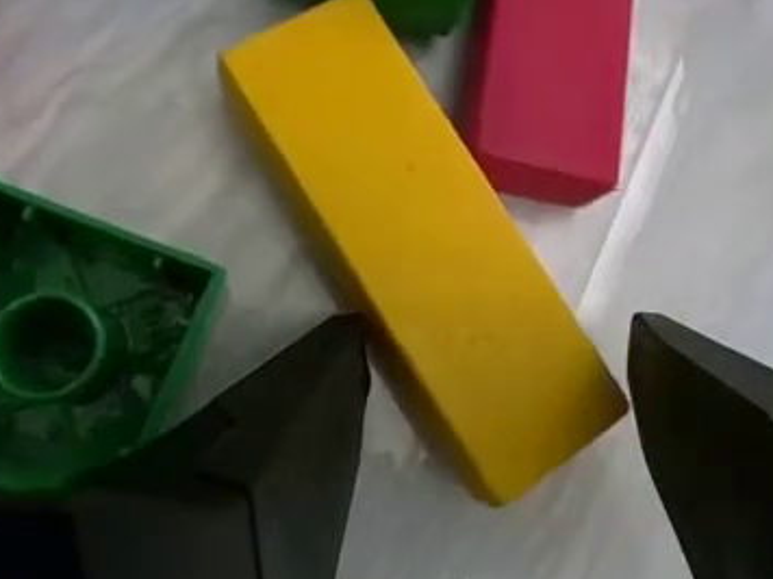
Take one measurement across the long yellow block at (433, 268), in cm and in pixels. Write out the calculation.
Real size ~ 7.5 cm
Endpoints: (280, 25), (558, 465)
Size in pixels = sqrt((558 - 280)**2 + (465 - 25)**2) = 520 px
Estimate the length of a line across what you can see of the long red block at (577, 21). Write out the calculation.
Real size ~ 2.7 cm
Endpoints: (481, 14), (631, 25)
Size in pixels = sqrt((631 - 481)**2 + (25 - 14)**2) = 150 px
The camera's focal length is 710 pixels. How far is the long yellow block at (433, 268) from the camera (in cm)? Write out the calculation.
Distance = focal length * real size / size in pixels = 710 * 7.5 / 520 = 10.2 cm
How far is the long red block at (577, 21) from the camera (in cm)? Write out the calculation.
Distance = focal length * real size / size in pixels = 710 * 2.7 / 150 = 12.8 cm
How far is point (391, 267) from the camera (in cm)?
10.0
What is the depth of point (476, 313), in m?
0.101
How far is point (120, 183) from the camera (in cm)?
11.0
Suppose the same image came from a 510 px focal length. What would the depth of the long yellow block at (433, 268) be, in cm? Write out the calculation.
Distance = focal length * real size / size in pixels = 510 * 7.5 / 520 = 7.4 cm
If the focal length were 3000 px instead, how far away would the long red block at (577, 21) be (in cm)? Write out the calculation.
Distance = focal length * real size / size in pixels = 3000 * 2.7 / 150 = 54.0 cm
